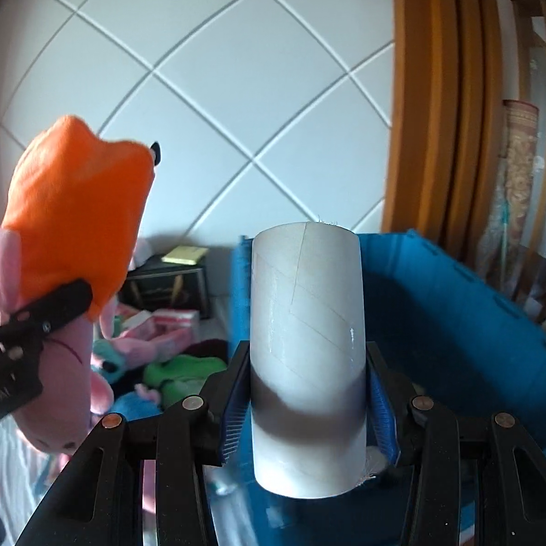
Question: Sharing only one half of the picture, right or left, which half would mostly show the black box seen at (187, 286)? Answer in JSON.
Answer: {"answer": "left"}

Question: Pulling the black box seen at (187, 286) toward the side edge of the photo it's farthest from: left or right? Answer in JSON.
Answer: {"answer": "right"}

